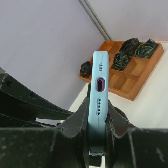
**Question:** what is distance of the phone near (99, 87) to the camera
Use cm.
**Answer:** about 10.5 centimetres

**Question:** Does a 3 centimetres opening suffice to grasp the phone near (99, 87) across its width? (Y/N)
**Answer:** Y

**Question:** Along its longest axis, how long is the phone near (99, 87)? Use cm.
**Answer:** about 7.4 centimetres

